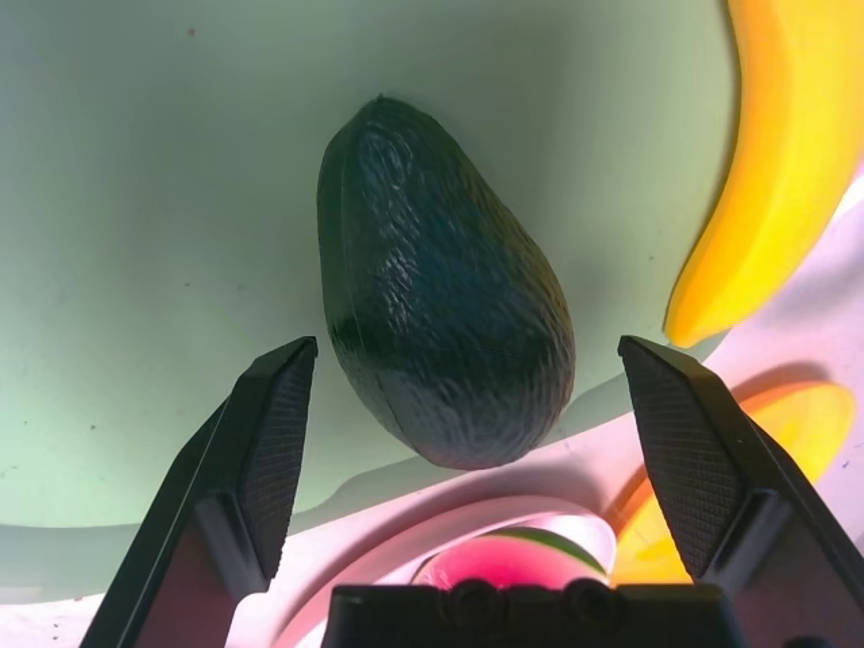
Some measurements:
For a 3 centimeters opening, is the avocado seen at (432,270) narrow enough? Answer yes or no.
No

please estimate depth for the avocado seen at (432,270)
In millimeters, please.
Roughly 111 millimeters.

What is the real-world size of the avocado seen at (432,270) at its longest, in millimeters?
Probably 88 millimeters.

